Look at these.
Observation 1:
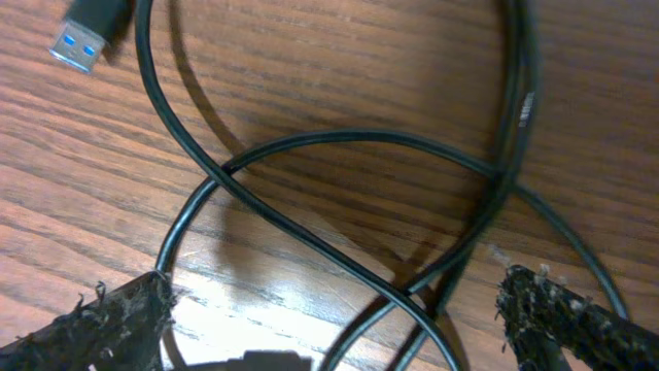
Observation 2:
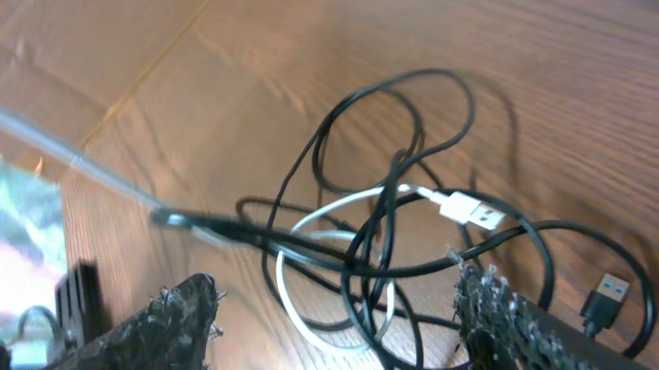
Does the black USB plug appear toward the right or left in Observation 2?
right
